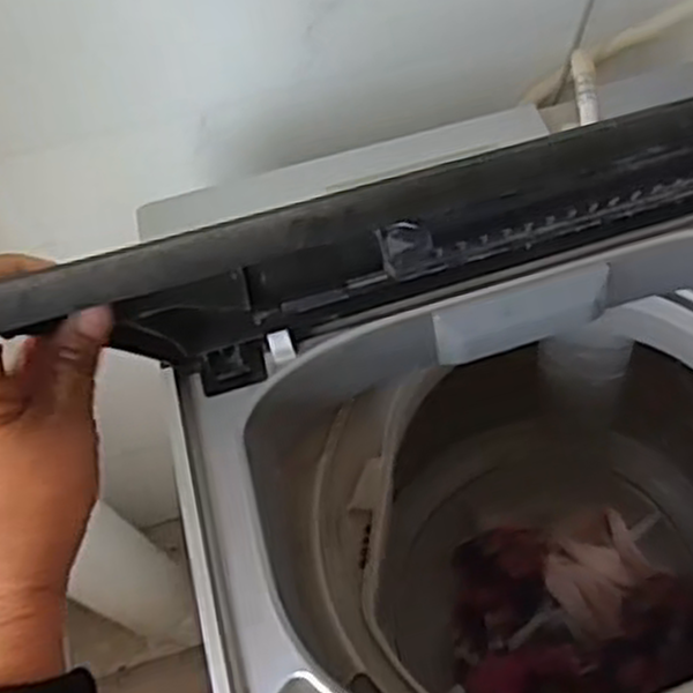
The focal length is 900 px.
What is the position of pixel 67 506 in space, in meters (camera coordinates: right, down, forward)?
(-0.103, 0.059, 0.380)

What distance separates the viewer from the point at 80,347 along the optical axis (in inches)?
16.15

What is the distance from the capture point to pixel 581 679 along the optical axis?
1025 mm

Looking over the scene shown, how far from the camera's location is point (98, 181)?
848 millimetres

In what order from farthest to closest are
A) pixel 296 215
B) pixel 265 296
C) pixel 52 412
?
pixel 265 296 > pixel 52 412 > pixel 296 215

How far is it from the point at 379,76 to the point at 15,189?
1.067ft

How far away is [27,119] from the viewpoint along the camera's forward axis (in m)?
0.787

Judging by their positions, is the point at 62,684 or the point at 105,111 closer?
the point at 62,684

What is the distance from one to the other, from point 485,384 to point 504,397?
1.28 inches

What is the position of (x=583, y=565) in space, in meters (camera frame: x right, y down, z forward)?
(0.299, 0.274, 1.128)

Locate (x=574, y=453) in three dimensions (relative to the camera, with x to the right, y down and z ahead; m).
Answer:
(0.303, 0.143, 1.182)

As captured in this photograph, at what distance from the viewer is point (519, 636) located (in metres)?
1.091

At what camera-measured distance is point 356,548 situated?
2.414 ft

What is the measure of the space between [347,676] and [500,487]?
0.536m

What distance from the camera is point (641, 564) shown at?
3.646ft

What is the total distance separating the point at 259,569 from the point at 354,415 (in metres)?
0.200

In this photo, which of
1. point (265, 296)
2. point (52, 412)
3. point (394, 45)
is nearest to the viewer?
point (52, 412)

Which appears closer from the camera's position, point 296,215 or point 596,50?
point 296,215

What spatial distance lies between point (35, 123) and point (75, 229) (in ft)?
0.356

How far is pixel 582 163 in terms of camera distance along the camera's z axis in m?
0.348

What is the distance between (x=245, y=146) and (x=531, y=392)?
0.537 meters

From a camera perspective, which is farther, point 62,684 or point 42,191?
point 42,191

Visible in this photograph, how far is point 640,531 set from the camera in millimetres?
1123
